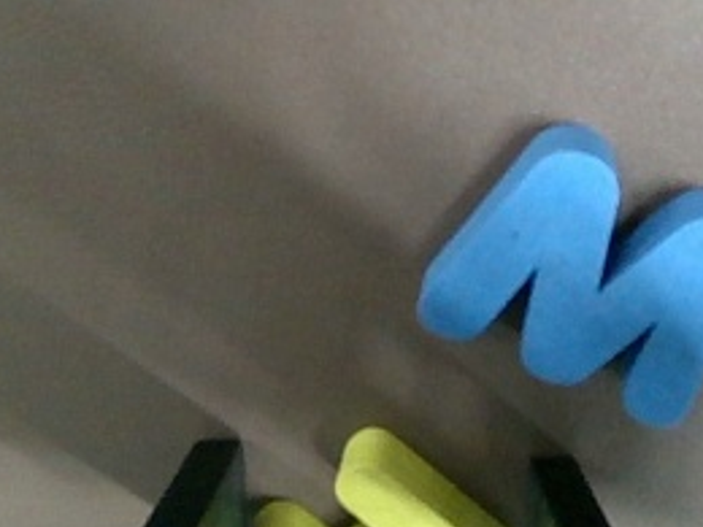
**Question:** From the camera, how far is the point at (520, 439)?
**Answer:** Approx. 15.1 cm.

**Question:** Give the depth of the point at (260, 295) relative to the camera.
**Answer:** Approx. 14.6 cm.

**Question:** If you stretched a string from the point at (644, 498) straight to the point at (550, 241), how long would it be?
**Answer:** Approx. 4.8 cm.

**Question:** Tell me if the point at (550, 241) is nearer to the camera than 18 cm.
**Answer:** Yes.

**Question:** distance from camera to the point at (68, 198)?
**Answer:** Approx. 14.3 cm.

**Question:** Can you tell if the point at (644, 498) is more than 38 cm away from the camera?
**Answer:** No.

